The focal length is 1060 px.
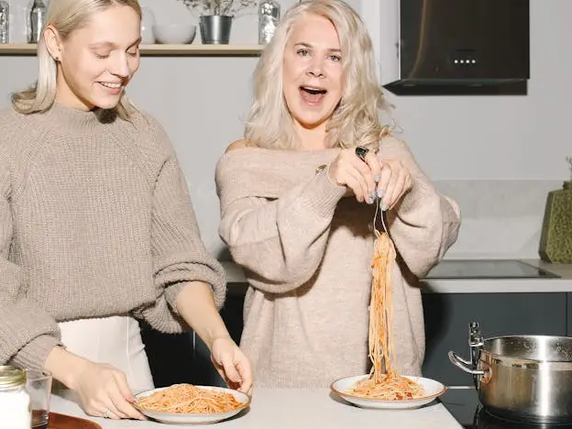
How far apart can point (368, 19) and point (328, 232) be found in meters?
1.78

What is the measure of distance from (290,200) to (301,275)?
187 mm

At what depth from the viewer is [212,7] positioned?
3.86m

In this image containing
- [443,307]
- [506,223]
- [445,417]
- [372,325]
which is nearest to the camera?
[445,417]

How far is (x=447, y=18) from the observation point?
3.57 metres

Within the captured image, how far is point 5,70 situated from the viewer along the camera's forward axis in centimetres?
390

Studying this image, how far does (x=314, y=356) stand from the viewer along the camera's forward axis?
2349 millimetres

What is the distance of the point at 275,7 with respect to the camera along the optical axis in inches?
150

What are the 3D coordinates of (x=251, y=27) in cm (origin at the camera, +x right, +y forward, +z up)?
(-13, 396, 70)

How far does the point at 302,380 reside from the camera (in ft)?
7.71

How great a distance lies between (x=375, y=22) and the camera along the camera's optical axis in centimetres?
395

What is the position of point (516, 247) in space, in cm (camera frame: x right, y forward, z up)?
(88, 410, -13)

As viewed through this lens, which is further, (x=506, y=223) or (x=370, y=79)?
(x=506, y=223)

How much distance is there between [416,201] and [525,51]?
5.23 ft

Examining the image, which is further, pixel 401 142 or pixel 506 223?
pixel 506 223

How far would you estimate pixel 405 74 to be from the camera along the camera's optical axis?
3.60m

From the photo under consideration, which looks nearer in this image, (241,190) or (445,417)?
(445,417)

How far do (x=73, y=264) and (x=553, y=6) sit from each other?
2.56m

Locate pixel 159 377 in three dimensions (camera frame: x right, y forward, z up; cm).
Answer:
(-40, 336, -51)

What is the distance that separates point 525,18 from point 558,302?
961mm

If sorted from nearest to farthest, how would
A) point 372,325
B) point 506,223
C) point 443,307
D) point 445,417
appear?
point 445,417
point 372,325
point 443,307
point 506,223

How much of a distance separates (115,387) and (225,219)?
635mm

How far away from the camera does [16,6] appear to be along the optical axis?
3.86m
